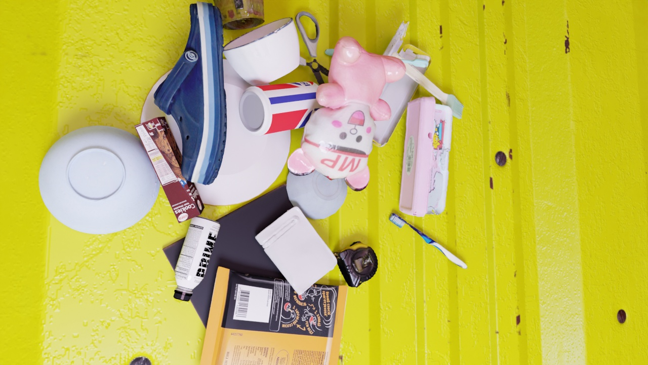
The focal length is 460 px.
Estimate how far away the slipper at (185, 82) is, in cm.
63.1
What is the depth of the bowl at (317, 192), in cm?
74.6
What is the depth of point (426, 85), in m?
0.830
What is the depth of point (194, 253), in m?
0.631
